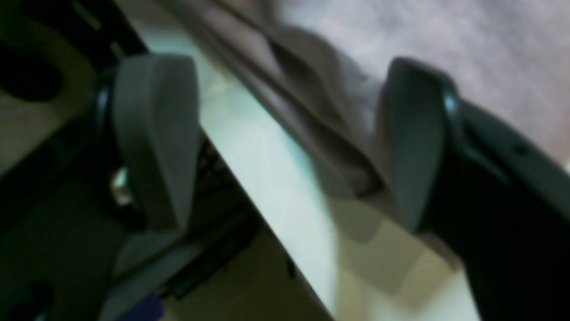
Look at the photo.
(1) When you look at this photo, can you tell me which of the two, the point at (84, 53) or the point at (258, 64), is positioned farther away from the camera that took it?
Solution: point at (84, 53)
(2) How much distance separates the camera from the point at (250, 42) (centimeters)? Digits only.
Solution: 16.6
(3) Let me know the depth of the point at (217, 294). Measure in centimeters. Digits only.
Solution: 97.5
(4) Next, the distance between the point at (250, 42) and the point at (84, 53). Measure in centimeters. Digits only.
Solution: 96.6
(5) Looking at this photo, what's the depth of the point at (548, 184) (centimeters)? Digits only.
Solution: 6.6
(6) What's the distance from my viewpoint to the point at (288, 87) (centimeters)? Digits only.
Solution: 16.6
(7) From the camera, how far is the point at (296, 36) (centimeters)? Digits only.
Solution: 15.0
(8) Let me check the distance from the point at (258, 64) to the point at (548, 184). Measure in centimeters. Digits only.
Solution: 12.2
